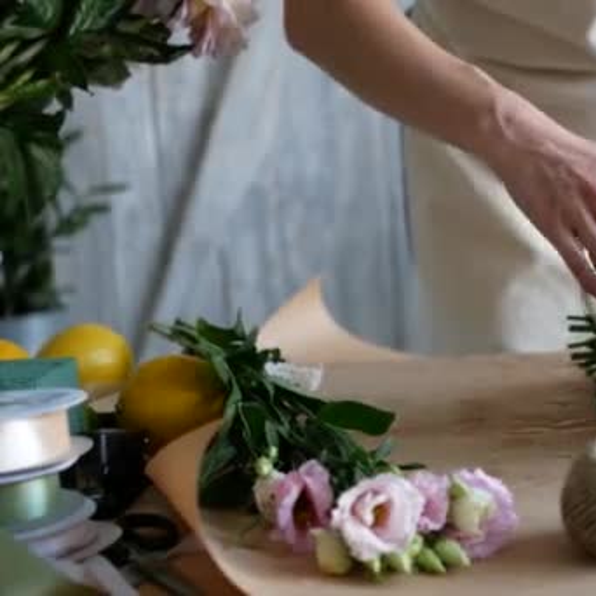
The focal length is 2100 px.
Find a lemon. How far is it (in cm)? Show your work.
Pixel: (169, 398)
Opposite edges: (117, 415), (220, 382)
Size in pixels = √((220 - 117)² + (415 - 382)²) = 108 px
True size ≈ 7.5 cm
Distance from the camera = focal length × true size / size in pixels = 2100 × 7.5 / 108 = 145.8 cm
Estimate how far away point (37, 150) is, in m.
1.444
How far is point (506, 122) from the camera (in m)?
1.574
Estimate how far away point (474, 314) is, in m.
2.046
